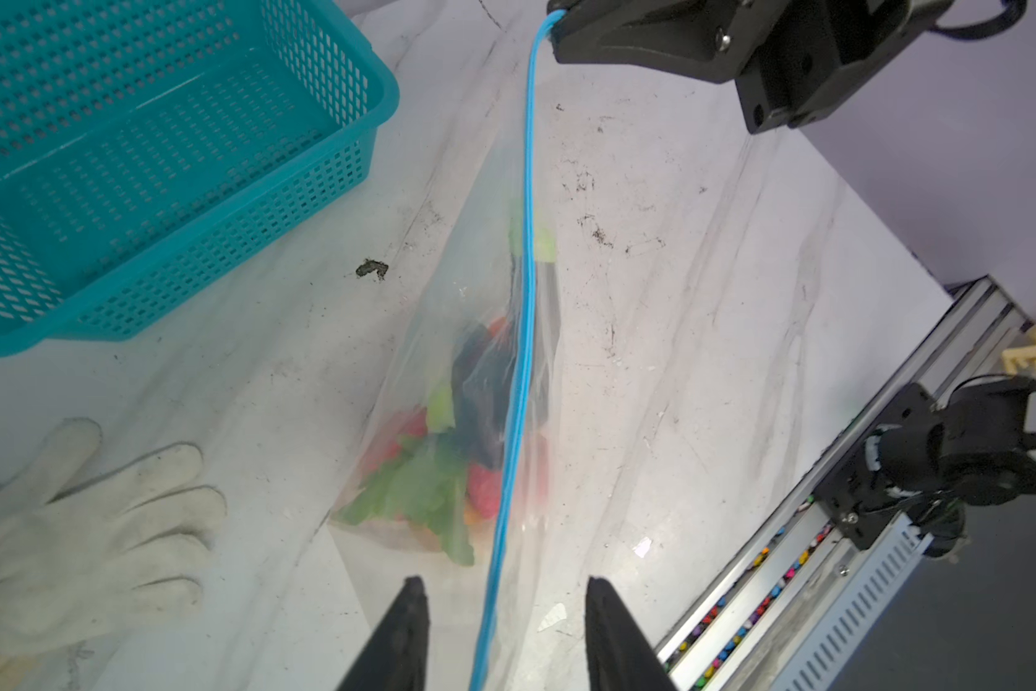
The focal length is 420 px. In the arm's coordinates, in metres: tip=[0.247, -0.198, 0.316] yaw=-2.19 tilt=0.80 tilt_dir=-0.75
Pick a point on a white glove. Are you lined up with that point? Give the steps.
White glove: pixel (75, 534)
Spot straight below the gripper: (462, 538)
Gap right in the picture ~ -0.301 m
Gap up in the picture ~ 0.007 m
Picture right, in the arm's axes = (cos(yaw), sin(yaw)) = (cos(-2.19), sin(-2.19)) = (-0.580, -0.814)
Picture up, in the arm's axes = (-sin(yaw), cos(yaw)) = (0.814, -0.580)
Move = gap right * picture right + gap up * picture up = -0.301 * (-0.580, -0.814) + 0.007 * (0.814, -0.580) = (0.180, 0.241) m
Target = tip + move = (0.247, -0.198) + (0.180, 0.241) = (0.427, 0.043) m
Distance to move = sqrt(0.180**2 + 0.241**2) = 0.301 m
Lined up (within 0.02 m)? 0.301 >= 0.02, so no
